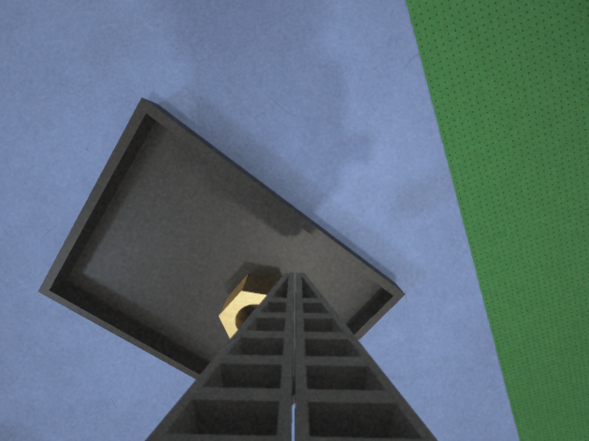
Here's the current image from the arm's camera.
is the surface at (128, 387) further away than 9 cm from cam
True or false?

true

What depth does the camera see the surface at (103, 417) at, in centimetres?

around 18.4 cm

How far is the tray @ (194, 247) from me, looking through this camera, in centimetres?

around 14.2 cm

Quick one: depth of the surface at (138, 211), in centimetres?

around 13.6 cm

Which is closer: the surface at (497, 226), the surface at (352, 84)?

the surface at (352, 84)

